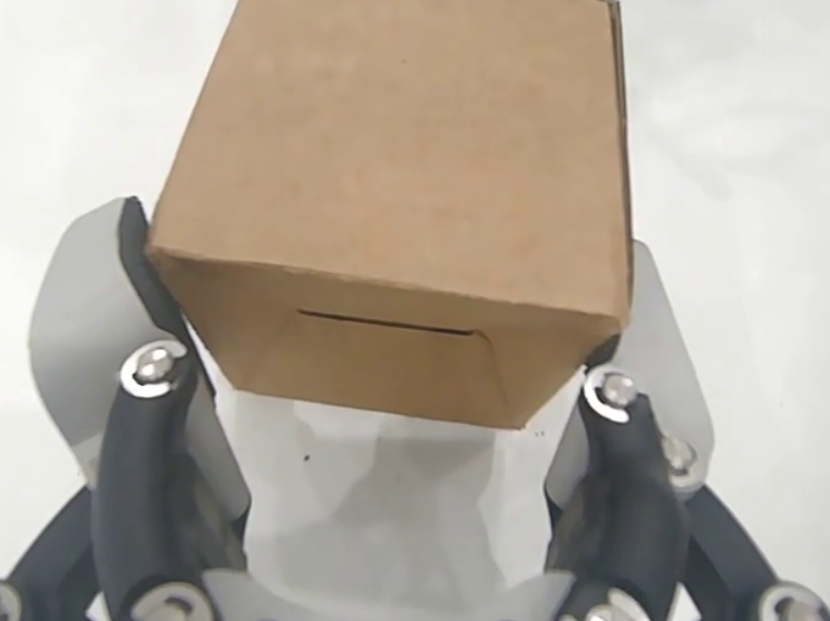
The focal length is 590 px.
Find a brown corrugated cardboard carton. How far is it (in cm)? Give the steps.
Location: (395, 207)
Endpoints: (170, 170), (628, 199)
Size in pixels = √((628 - 170)² + (199 - 170)²) = 459 px
Real size ≈ 7.5 cm
Depth = focal length × real size / size in pixels = 590 × 7.5 / 459 = 9.6 cm
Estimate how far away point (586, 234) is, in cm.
9.1
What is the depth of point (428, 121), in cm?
10.3
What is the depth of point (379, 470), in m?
0.156
